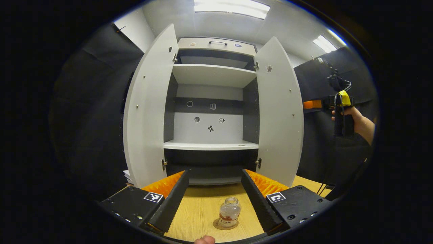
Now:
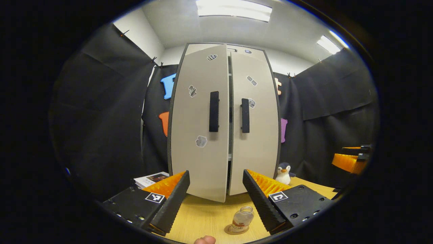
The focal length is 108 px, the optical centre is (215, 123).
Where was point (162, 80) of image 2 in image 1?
hidden
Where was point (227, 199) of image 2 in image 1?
[214, 191]
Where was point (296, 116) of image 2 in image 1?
hidden
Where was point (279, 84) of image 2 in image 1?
hidden
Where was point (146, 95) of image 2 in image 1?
hidden
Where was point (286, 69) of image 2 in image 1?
hidden
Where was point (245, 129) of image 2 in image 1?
moved
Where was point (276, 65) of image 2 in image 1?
hidden
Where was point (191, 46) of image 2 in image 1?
[184, 40]
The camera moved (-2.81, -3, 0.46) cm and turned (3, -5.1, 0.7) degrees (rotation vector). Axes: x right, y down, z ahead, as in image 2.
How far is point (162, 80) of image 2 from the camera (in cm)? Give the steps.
Same point in image 1: hidden, so can't triangulate
Depth ≈ 107.0 cm
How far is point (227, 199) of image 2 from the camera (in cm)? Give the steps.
Same point in image 1: (214, 191)
Lens distortion: too large to triangulate
Depth ≈ 49.6 cm
